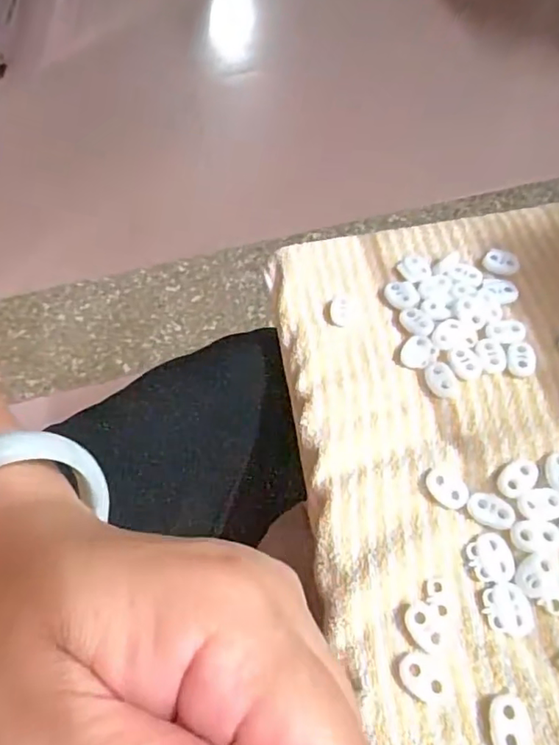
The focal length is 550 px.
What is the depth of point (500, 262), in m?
0.36
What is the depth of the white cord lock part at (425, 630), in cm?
24.5
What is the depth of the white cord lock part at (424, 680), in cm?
23.6
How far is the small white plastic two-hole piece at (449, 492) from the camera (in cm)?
27.7
